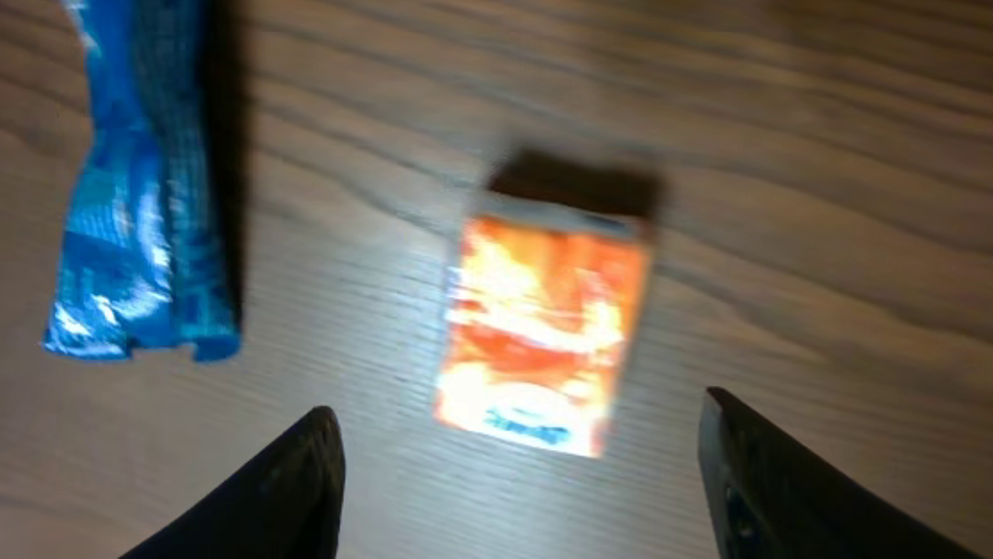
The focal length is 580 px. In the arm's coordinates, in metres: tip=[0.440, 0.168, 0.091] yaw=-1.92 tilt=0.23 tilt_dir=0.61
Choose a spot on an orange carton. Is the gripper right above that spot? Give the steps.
Orange carton: pixel (548, 283)
Going straight down, the gripper lands at: (553, 291)
Error right in the picture: about -0.002 m
Error up in the picture: about 0.002 m
Picture right, in the arm's axes = (cos(yaw), sin(yaw)) = (cos(-1.92), sin(-1.92)) = (-0.342, -0.940)
Picture up, in the arm's axes = (-sin(yaw), cos(yaw)) = (0.940, -0.342)
Move = error right * picture right + error up * picture up = -0.002 * (-0.342, -0.940) + 0.002 * (0.940, -0.342) = (0.003, 0.001) m
New position = tip + move = (0.440, 0.168) + (0.003, 0.001) = (0.443, 0.169) m
Distance to move = sqrt(0.003^2 + 0.001^2) = 0.003 m
Lined up (within 0.02 m)? 0.003 < 0.02, so yes
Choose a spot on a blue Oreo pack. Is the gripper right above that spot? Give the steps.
Blue Oreo pack: pixel (141, 282)
Going straight down, the gripper lands at: (553, 291)
Error right in the picture: about -0.131 m
Error up in the picture: about -0.007 m
Picture right, in the arm's axes = (cos(yaw), sin(yaw)) = (cos(-1.92), sin(-1.92)) = (-0.342, -0.940)
Picture up, in the arm's axes = (-sin(yaw), cos(yaw)) = (0.940, -0.342)
Move = error right * picture right + error up * picture up = -0.131 * (-0.342, -0.940) + (-0.007) * (0.940, -0.342) = (0.038, 0.126) m
New position = tip + move = (0.440, 0.168) + (0.038, 0.126) = (0.478, 0.294) m
Distance to move = sqrt(0.038^2 + 0.126^2) = 0.132 m
Lined up (within 0.02 m)? 0.132 >= 0.02, so no
